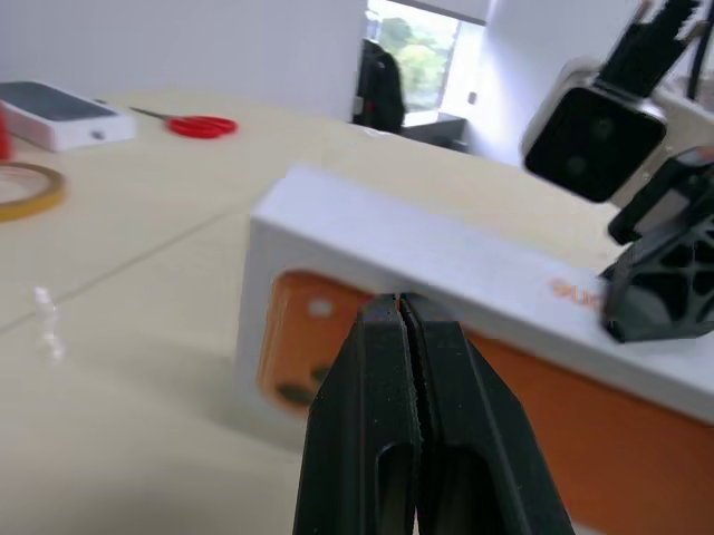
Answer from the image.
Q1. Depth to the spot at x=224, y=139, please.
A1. 56.8 cm

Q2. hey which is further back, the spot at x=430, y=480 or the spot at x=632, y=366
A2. the spot at x=632, y=366

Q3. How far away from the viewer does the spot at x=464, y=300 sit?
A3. 11.0 cm

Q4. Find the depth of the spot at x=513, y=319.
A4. 10.8 cm

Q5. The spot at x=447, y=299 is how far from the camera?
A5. 11.1 cm

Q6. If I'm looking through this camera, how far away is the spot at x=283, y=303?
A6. 12.3 cm

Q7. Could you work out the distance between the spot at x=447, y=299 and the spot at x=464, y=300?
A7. 0.4 cm

